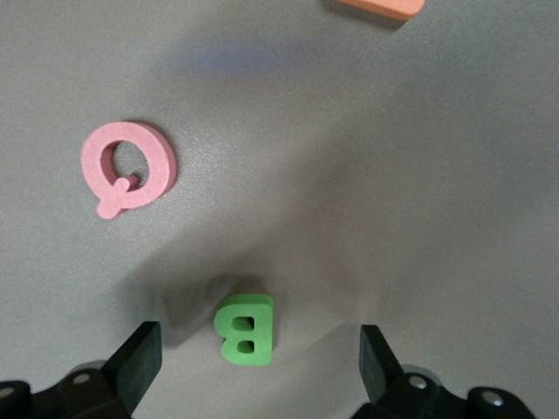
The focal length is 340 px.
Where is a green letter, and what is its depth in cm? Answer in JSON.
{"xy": [243, 319], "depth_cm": 15.0}
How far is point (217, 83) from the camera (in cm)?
12.4
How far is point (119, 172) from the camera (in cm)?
13.2
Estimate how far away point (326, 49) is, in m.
0.12
